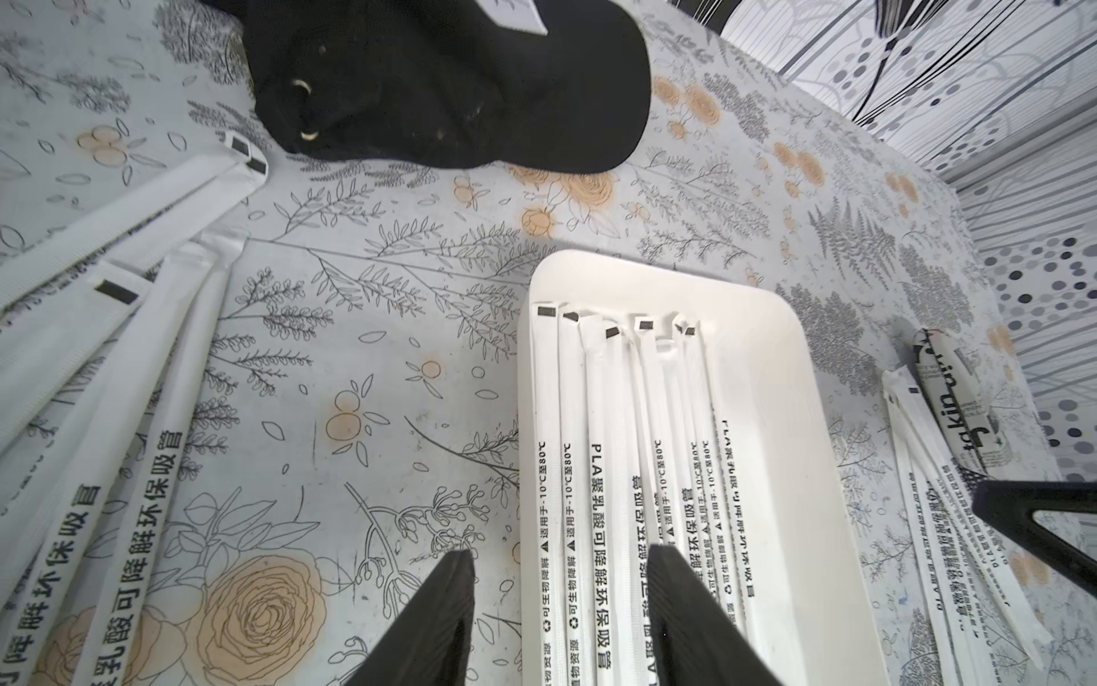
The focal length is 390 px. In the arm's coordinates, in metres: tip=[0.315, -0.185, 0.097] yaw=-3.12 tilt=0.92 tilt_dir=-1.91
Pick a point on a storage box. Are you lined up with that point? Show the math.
Storage box: at (772, 368)
Where the gripper would land if lowered vertically: (472, 537)
Error right in the picture ≈ 0.186 m
Error up in the picture ≈ 0.090 m
Picture right, in the arm's axes = (cos(yaw), sin(yaw)) = (cos(-3.12), sin(-3.12)) = (-1.000, -0.022)
Picture up, in the arm's axes = (-sin(yaw), cos(yaw)) = (0.022, -1.000)
Move = error right × picture right + error up × picture up = 0.186 × (-1.000, -0.022) + 0.090 × (0.022, -1.000) = (-0.184, -0.094) m
Goal = tip + move = (0.315, -0.185) + (-0.184, -0.094) = (0.131, -0.279) m
Distance to move = √((-0.184)² + (-0.094)²) = 0.207 m
Lined up (within 0.02 m)? 0.207 ≥ 0.02, so no
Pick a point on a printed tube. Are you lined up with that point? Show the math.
Printed tube: at (955, 403)
Where the gripper would land if lowered vertically: (472, 537)
Error right in the picture ≈ 0.410 m
Error up in the picture ≈ 0.088 m
Picture right, in the arm's axes = (cos(yaw), sin(yaw)) = (cos(-3.12), sin(-3.12)) = (-1.000, -0.022)
Picture up, in the arm's axes = (-sin(yaw), cos(yaw)) = (0.022, -1.000)
Move = error right × picture right + error up × picture up = 0.410 × (-1.000, -0.022) + 0.088 × (0.022, -1.000) = (-0.408, -0.097) m
Goal = tip + move = (0.315, -0.185) + (-0.408, -0.097) = (-0.093, -0.282) m
Distance to move = √((-0.408)² + (-0.097)²) = 0.419 m
Lined up (within 0.02 m)? 0.419 ≥ 0.02, so no
